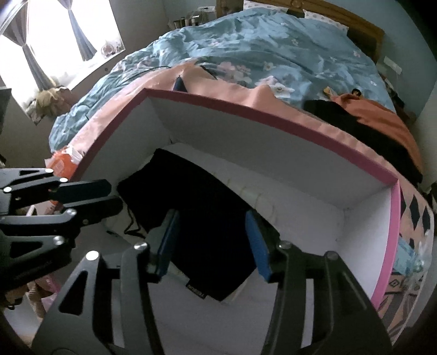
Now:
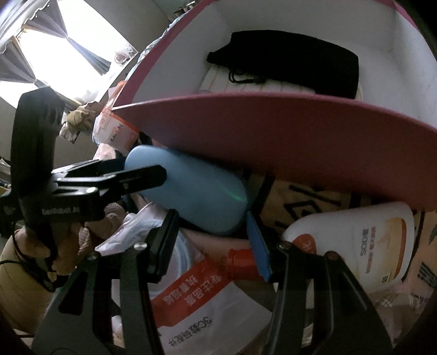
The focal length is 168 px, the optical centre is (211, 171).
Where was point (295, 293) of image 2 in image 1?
on the gripper
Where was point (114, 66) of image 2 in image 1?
[98, 56]
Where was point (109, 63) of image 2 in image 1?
[95, 51]
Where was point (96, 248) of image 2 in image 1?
[42, 300]
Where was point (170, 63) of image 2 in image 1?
hidden
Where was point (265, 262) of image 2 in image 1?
on the gripper
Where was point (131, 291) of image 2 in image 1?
on the gripper
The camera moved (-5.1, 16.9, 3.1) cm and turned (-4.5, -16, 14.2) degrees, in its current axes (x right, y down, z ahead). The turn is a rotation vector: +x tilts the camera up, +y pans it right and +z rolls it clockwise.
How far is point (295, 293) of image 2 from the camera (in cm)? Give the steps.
Match in image 1: it moves with the camera, so can't triangulate
Estimated depth: about 4.5 cm
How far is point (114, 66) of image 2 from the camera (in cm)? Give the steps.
Match in image 1: (98, 56)
Lens distortion: too large to triangulate
Estimated depth: about 171.0 cm
